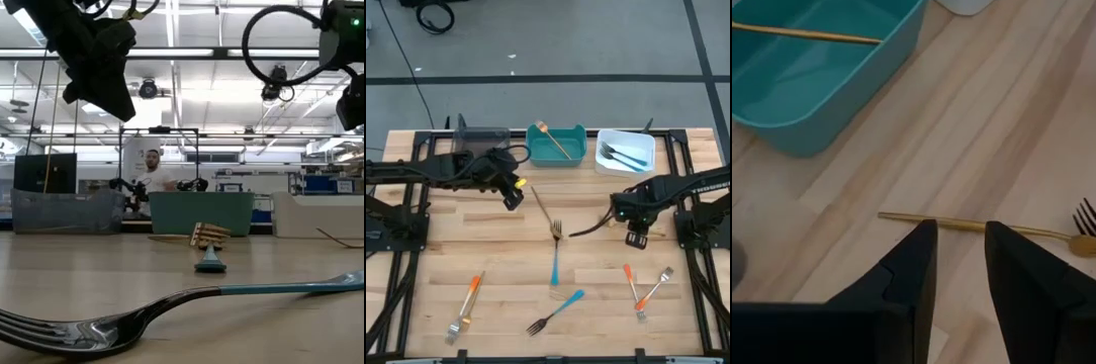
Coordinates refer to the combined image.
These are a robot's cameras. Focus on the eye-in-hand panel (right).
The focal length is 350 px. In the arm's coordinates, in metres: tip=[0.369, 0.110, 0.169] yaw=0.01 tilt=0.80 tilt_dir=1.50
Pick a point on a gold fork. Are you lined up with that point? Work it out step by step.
Gold fork: pixel (771, 28)
Spot straight below the gripper: (931, 302)
Error right in the picture ~ -0.144 m
Error up in the picture ~ 0.220 m
Picture right, in the arm's axes = (cos(yaw), sin(yaw)) = (cos(0.01), sin(0.01)) = (1.000, 0.010)
Picture up, in the arm's axes = (-sin(yaw), cos(yaw)) = (-0.010, 1.000)
Move = error right * picture right + error up * picture up = -0.144 * (1.000, 0.010) + 0.220 * (-0.010, 1.000) = (-0.146, 0.219) m
Target = tip + move = (0.369, 0.110) + (-0.146, 0.219) = (0.223, 0.329) m
Length of the move = sqrt((-0.146)**2 + 0.219**2) = 0.263 m
Lined up (within 0.02 m)? 0.263 >= 0.02, so no
